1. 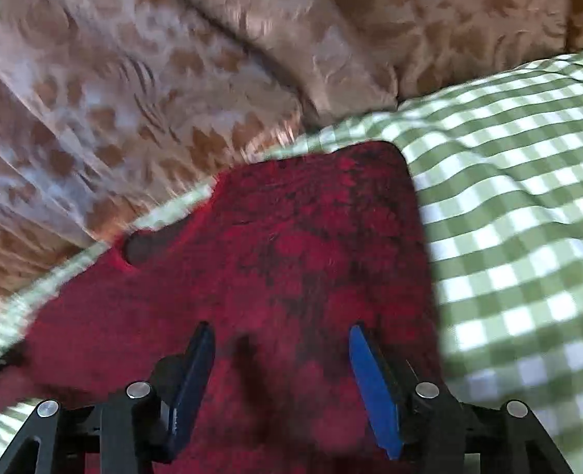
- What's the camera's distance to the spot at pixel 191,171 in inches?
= 15.1
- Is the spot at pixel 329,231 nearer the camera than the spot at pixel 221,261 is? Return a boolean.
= True
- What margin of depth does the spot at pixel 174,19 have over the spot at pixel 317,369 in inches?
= 2.8
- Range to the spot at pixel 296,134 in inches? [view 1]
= 12.9
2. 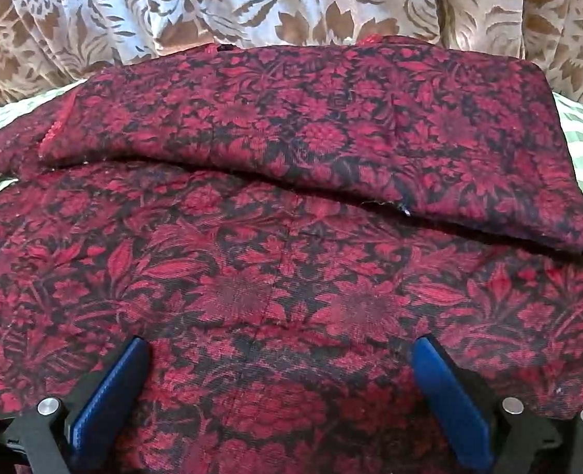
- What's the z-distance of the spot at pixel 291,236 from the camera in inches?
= 5.0
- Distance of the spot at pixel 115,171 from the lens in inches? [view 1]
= 14.3
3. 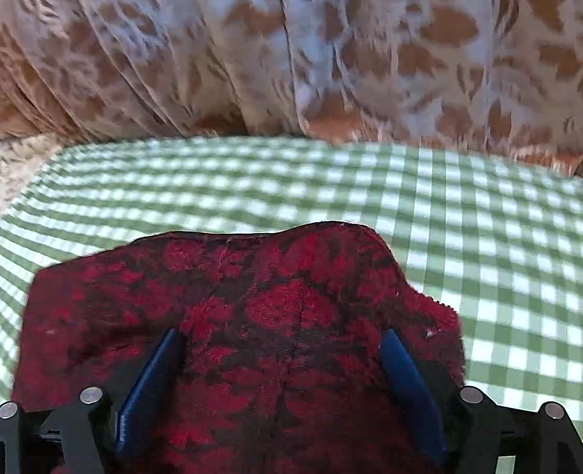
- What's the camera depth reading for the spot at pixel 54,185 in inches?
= 16.9
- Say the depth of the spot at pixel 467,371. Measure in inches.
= 6.5
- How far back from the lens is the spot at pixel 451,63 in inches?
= 10.1
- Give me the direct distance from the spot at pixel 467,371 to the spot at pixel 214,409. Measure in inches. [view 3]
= 6.2
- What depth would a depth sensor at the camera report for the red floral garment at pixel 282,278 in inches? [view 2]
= 4.5
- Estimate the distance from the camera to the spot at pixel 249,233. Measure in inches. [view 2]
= 5.0
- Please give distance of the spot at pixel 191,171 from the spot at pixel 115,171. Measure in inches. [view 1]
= 4.1
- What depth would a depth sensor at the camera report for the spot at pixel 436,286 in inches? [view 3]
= 8.2
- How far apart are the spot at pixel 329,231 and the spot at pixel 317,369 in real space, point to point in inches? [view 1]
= 2.9
